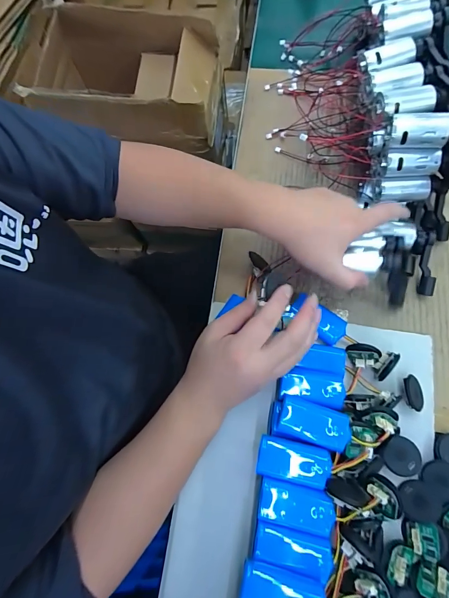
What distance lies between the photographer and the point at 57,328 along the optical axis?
296mm

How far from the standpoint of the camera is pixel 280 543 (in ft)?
1.04

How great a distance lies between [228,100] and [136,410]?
2.614 ft

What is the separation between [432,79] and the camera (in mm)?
350

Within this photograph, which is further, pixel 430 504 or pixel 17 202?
pixel 430 504

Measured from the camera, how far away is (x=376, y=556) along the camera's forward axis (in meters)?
0.31

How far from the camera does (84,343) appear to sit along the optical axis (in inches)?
12.98

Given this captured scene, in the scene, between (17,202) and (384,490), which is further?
(384,490)

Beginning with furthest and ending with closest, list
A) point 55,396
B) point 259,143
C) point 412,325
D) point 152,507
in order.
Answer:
point 259,143, point 412,325, point 152,507, point 55,396

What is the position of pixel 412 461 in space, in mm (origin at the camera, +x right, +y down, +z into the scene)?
(200, 171, 357)

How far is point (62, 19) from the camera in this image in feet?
1.98

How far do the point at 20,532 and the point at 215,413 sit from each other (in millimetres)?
168

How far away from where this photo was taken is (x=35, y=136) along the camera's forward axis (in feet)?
0.89

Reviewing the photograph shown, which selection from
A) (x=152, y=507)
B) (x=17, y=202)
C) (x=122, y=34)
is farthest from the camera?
(x=122, y=34)

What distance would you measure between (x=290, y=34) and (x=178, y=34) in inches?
8.98

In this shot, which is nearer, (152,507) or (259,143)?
(152,507)

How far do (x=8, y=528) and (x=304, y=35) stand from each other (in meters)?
0.72

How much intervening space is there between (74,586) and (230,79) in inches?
40.10

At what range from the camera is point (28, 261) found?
275 mm

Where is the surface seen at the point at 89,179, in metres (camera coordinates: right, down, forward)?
(-0.135, -0.121, 0.316)

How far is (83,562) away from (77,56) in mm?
868

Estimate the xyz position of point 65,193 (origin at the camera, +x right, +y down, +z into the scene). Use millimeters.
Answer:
(-154, -104, 308)

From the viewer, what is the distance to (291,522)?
12.60 inches
